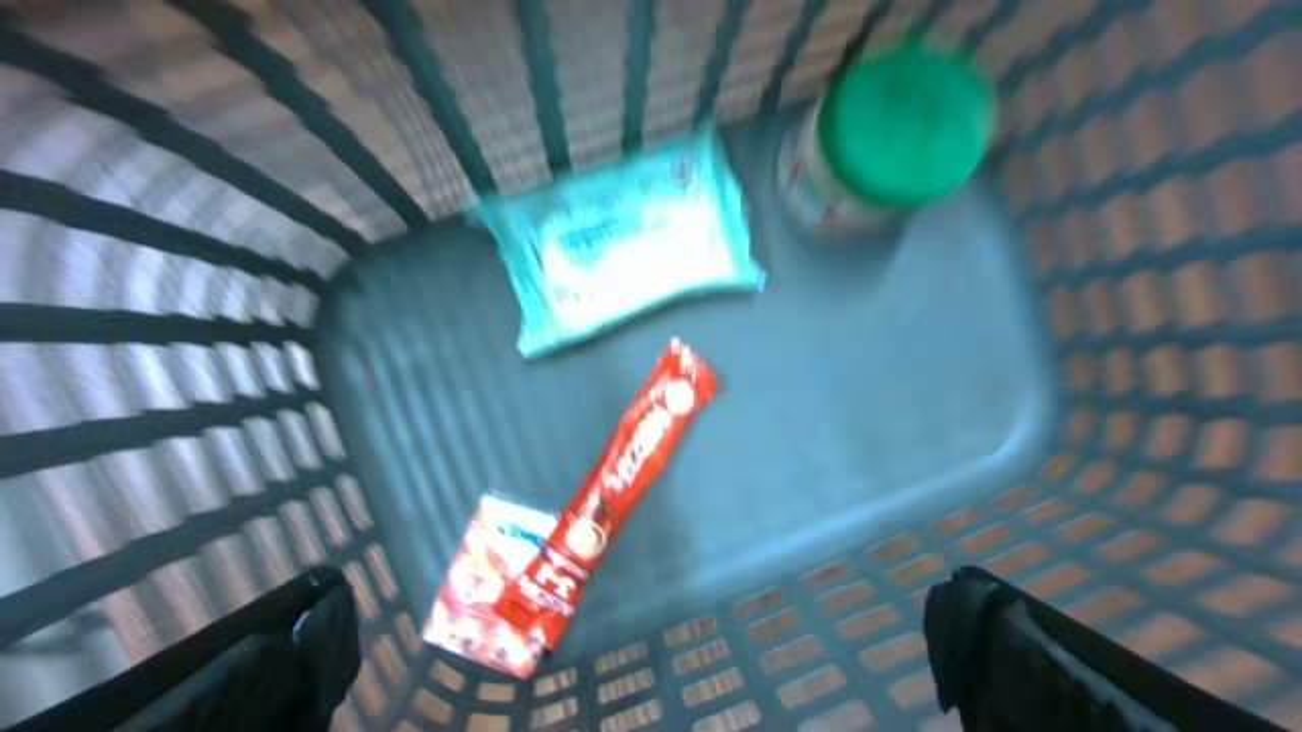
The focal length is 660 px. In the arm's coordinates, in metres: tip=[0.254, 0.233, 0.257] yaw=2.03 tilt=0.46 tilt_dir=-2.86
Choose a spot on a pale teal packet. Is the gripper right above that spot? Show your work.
Pale teal packet: pixel (621, 240)
Spot straight below the gripper: (608, 430)
Error right in the image ≈ 0.004 m
Error up in the image ≈ 0.092 m
Image right, in the arm's axes = (cos(yaw), sin(yaw)) = (cos(2.03), sin(2.03)) = (-0.443, 0.896)
Image up, in the arm's axes = (-sin(yaw), cos(yaw)) = (-0.896, -0.443)
Move = error right × image right + error up × image up = 0.004 × (-0.443, 0.896) + 0.092 × (-0.896, -0.443) = (-0.084, -0.037) m
Target = tip + move = (0.254, 0.233) + (-0.084, -0.037) = (0.170, 0.196) m
Distance to move = √((-0.084)² + (-0.037)²) = 0.092 m
Lined up (within 0.02 m)? 0.092 ≥ 0.02, so no
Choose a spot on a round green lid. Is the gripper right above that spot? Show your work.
Round green lid: pixel (906, 118)
Spot straight below the gripper: (608, 430)
Error right in the image ≈ 0.116 m
Error up in the image ≈ 0.135 m
Image right, in the arm's axes = (cos(yaw), sin(yaw)) = (cos(2.03), sin(2.03)) = (-0.443, 0.896)
Image up, in the arm's axes = (-sin(yaw), cos(yaw)) = (-0.896, -0.443)
Move = error right × image right + error up × image up = 0.116 × (-0.443, 0.896) + 0.135 × (-0.896, -0.443) = (-0.172, 0.044) m
Target = tip + move = (0.254, 0.233) + (-0.172, 0.044) = (0.082, 0.277) m
Distance to move = √((-0.172)² + 0.044²) = 0.178 m
Lined up (within 0.02 m)? 0.178 ≥ 0.02, so no
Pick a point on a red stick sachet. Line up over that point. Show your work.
Red stick sachet: pixel (544, 590)
Spot straight below the gripper: (608, 430)
Error right in the image ≈ -0.030 m
Error up in the image ≈ -0.071 m
Image right, in the arm's axes = (cos(yaw), sin(yaw)) = (cos(2.03), sin(2.03)) = (-0.443, 0.896)
Image up, in the arm's axes = (-sin(yaw), cos(yaw)) = (-0.896, -0.443)
Move = error right × image right + error up × image up = -0.030 × (-0.443, 0.896) + (-0.071) × (-0.896, -0.443) = (0.077, 0.005) m
Target = tip + move = (0.254, 0.233) + (0.077, 0.005) = (0.331, 0.238) m
Distance to move = √(0.077² + 0.005²) = 0.077 m
Lined up to begin with (within 0.02 m)? 0.077 ≥ 0.02, so no
